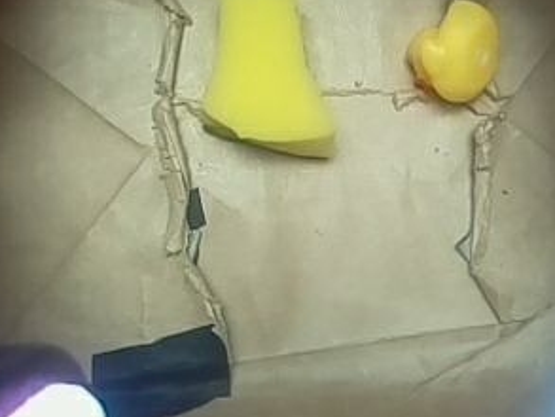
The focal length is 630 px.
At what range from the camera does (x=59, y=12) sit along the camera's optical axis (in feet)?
0.733

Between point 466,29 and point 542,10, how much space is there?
42 mm

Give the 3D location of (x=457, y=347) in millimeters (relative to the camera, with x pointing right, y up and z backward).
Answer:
(64, -50, -224)

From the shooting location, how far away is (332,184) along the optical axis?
22.6 centimetres

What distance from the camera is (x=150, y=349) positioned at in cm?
22.3

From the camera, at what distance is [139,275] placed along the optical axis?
0.224 meters

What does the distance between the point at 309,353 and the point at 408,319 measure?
0.037 metres

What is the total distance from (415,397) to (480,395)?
0.022m

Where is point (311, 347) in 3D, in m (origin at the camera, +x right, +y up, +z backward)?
(0.012, -0.049, -0.225)

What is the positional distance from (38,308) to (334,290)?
10.4 cm

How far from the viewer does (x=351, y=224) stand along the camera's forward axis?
0.740 feet

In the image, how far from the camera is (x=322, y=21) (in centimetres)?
22.5

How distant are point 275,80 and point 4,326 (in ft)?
0.420

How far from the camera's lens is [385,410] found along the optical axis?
220 mm

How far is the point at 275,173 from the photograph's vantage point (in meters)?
0.226

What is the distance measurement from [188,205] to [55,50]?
7.3 cm

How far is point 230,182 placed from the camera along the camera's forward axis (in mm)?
225

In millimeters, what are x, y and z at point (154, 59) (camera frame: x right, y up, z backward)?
(-44, 53, -224)
